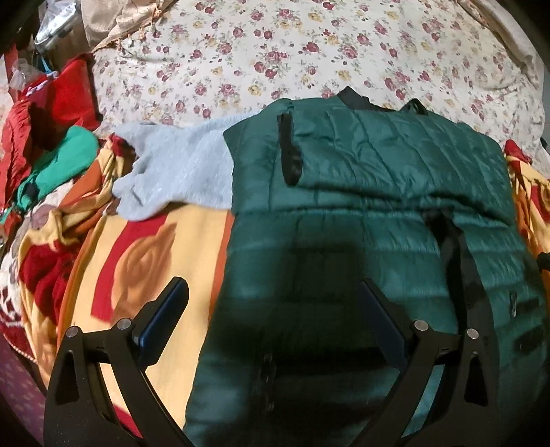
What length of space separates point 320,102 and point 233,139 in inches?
5.97

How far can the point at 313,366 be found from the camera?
0.12 meters

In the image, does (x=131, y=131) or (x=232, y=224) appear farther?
(x=131, y=131)

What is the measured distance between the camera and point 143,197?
0.29m

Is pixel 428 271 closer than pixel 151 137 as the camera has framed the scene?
Yes

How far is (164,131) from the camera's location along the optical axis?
34.6cm

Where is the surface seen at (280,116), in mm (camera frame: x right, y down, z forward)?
(10, -139, 245)

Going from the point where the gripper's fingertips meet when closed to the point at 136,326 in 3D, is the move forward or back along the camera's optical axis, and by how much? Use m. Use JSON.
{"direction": "back", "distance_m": 0.066}

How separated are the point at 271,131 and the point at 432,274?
24.9 cm

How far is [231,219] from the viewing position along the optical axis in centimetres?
24.6

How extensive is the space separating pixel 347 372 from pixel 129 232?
1.013 ft

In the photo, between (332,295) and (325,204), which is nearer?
(332,295)

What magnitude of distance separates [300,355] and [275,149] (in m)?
0.22

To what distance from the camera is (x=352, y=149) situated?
207mm

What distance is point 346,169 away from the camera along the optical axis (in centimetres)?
18.7

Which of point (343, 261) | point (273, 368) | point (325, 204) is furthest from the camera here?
point (325, 204)

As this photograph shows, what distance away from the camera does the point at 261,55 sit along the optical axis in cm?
32.4

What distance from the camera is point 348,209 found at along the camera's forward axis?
0.21 metres

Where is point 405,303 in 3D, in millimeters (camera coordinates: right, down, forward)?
(107, 63, 139)

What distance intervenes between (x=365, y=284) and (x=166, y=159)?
367mm

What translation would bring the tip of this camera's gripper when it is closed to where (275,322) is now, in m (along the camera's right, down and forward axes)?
(0.002, 0.035, 0.011)

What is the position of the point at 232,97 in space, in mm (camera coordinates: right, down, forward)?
(-78, -253, 359)

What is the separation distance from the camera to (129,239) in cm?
24.8

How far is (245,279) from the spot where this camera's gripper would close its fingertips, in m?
0.04

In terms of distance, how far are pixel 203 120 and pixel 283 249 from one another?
13.52 inches

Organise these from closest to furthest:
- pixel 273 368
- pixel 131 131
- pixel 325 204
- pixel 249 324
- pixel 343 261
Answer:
pixel 273 368 < pixel 249 324 < pixel 343 261 < pixel 325 204 < pixel 131 131

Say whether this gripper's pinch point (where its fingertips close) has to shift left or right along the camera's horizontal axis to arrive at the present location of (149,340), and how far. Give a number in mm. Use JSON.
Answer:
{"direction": "left", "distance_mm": 47}
